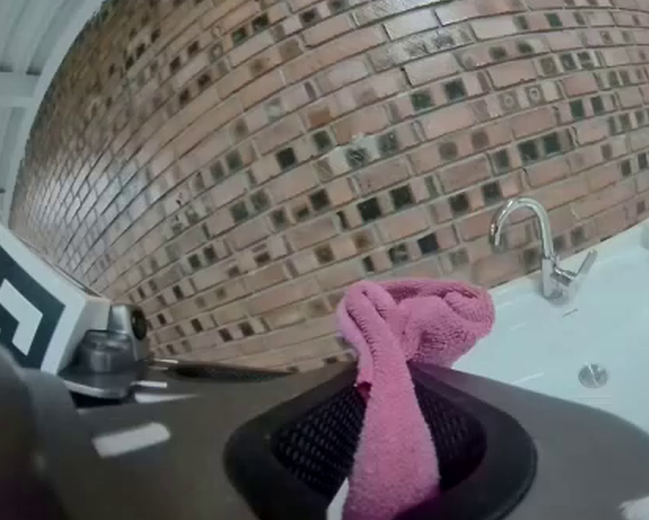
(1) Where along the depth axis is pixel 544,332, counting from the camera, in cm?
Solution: approx. 33.0 cm
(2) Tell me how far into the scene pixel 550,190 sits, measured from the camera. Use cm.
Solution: approx. 36.7 cm
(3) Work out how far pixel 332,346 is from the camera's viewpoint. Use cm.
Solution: approx. 65.0 cm
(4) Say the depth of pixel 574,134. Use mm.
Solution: approx. 306 mm
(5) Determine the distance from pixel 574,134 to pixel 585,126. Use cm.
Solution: approx. 4.4 cm
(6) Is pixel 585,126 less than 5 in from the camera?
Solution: no
